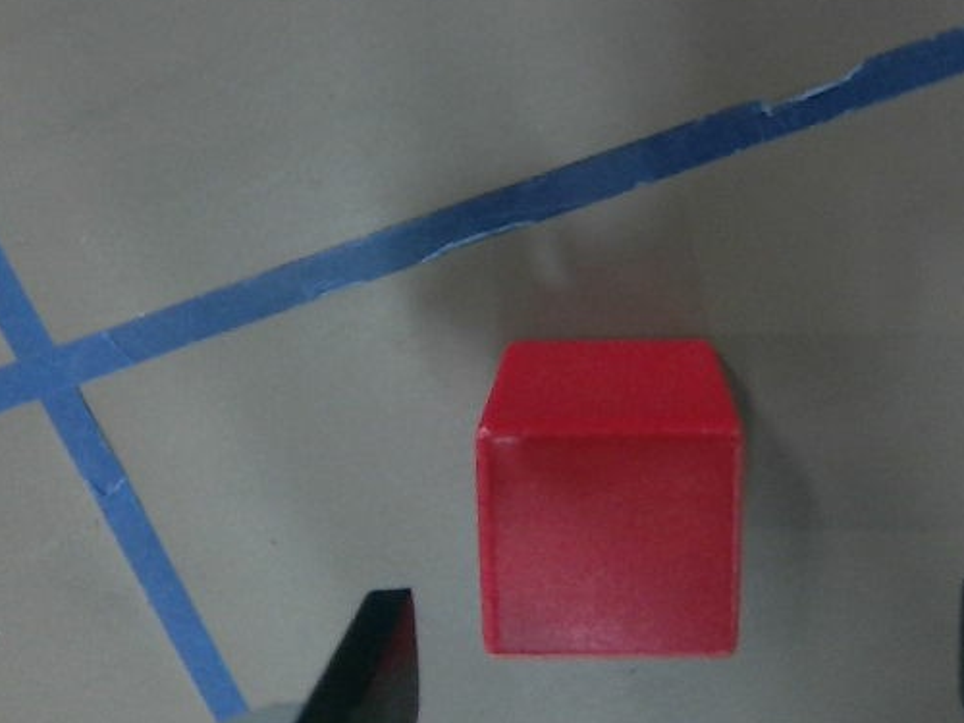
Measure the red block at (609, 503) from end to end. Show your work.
Physical size ~ 6.5 cm
Edge pixels: (609, 342), (609, 654)
Size in the image = 654 - 342 = 312 px
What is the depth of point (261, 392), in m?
0.209
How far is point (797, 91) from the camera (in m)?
0.192
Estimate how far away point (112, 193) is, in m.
0.196
